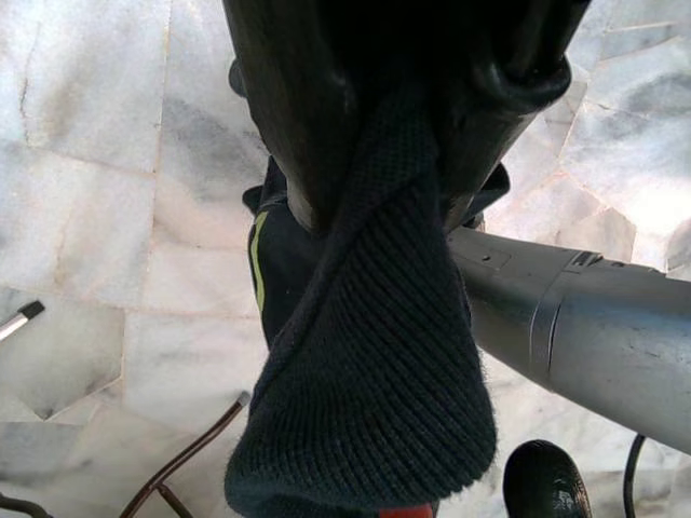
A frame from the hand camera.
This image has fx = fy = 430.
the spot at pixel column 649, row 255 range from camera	35.6 inches
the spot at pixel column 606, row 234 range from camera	34.3 inches
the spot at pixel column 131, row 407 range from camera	34.8 inches
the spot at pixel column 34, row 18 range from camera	23.6 inches
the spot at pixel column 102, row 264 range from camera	29.6 inches
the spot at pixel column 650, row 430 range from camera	8.5 inches
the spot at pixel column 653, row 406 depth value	8.1 inches
